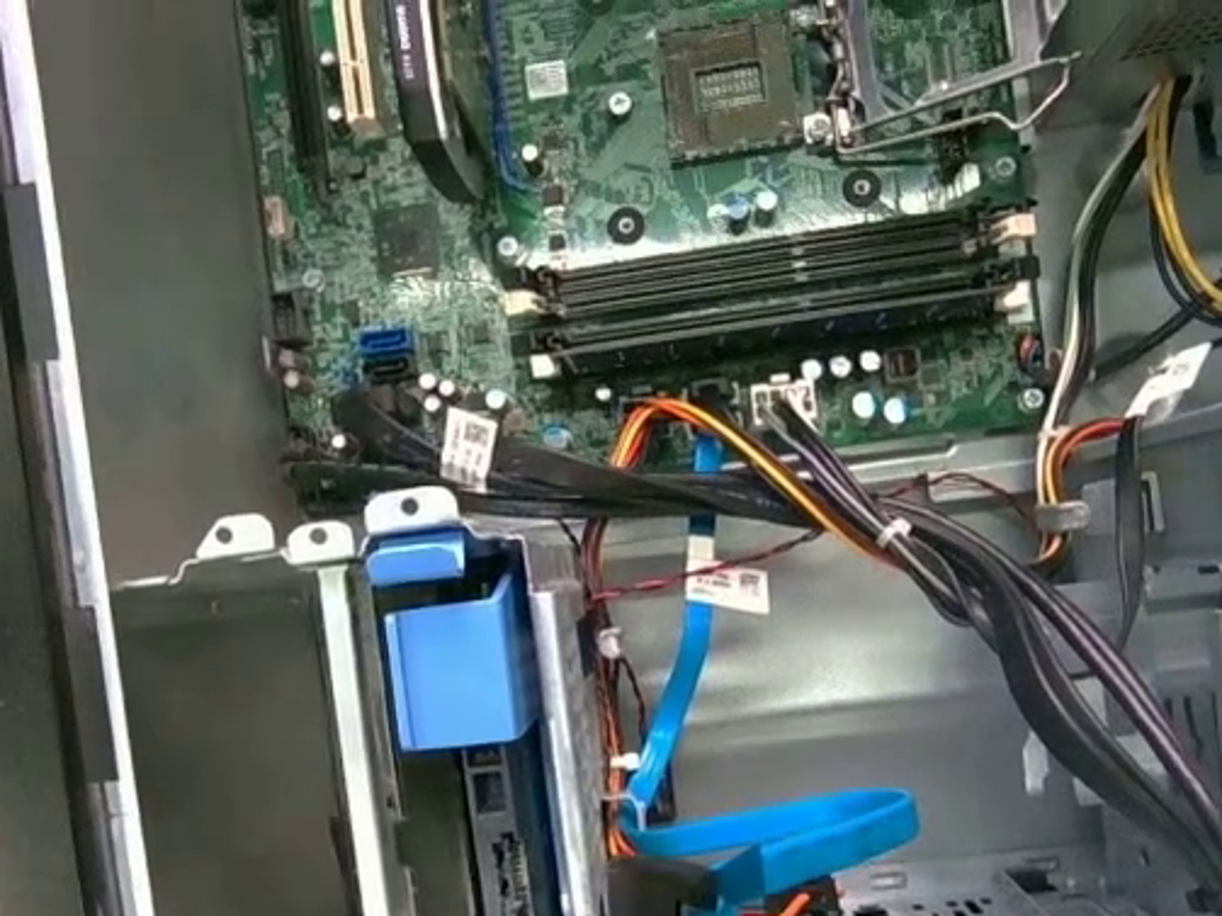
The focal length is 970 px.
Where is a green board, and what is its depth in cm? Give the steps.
Position in the image: (382, 253)
Opposite edges: (267, 239), (928, 213)
Size in the image = sqrt((928 - 267)^2 + (239 - 213)^2) = 662 px
Real size ≈ 21.4 cm
Distance from the camera = focal length * real size / size in the image = 970 * 21.4 / 662 = 31.4 cm
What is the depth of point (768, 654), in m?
0.327
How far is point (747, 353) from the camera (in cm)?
30.0
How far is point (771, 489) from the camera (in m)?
0.263
